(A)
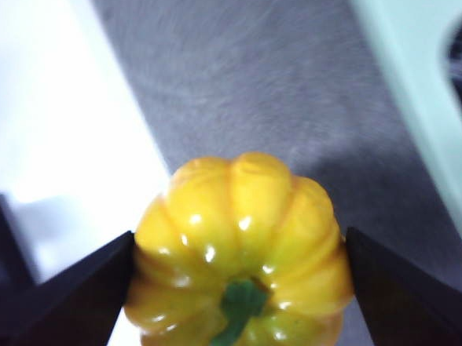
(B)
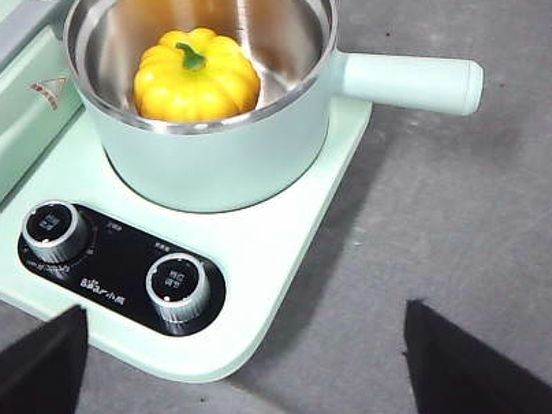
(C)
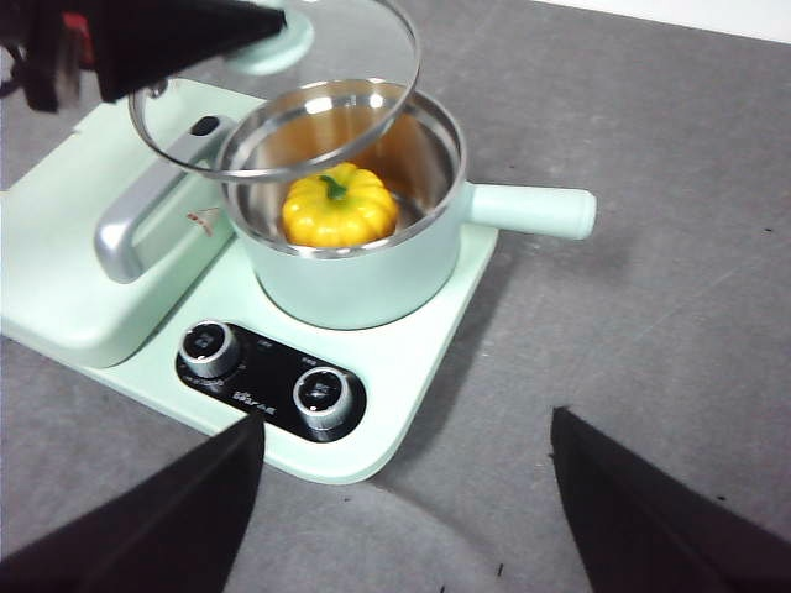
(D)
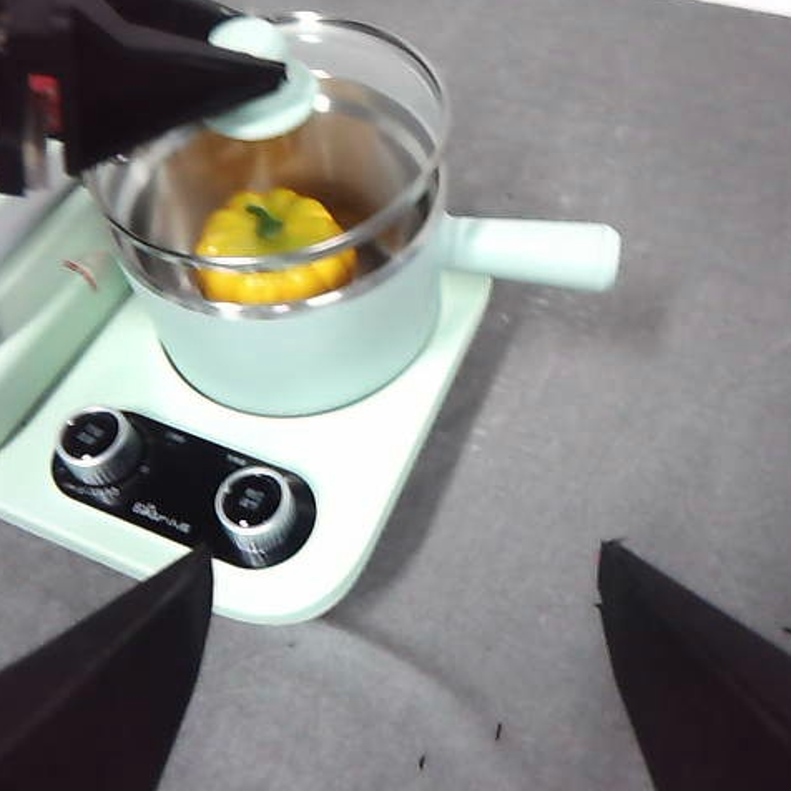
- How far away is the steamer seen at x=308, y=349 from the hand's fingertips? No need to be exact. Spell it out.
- twenty-two centimetres
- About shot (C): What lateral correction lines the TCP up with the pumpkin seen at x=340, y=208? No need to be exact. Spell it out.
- four centimetres left
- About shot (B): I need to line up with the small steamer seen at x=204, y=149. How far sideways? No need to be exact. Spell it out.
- two centimetres left
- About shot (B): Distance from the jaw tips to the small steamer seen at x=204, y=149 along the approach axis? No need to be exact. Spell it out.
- twenty centimetres
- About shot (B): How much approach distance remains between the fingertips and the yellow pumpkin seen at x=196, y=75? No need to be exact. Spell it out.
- twenty-seven centimetres
